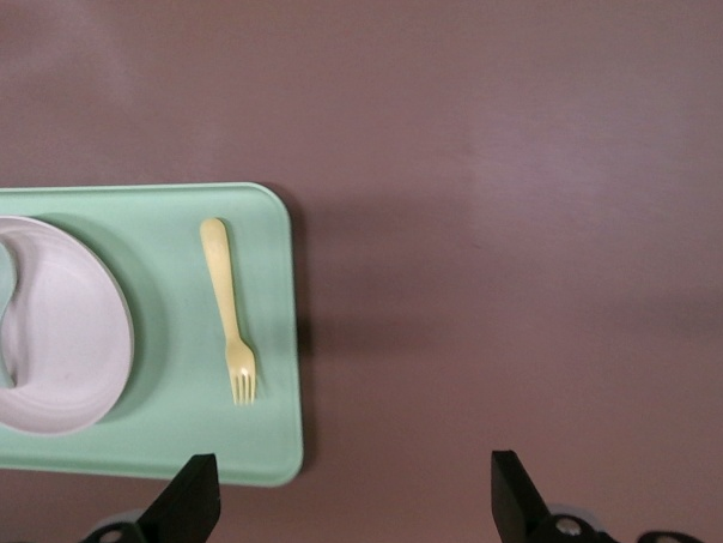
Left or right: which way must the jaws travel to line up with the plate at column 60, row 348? left
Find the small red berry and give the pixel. not in view
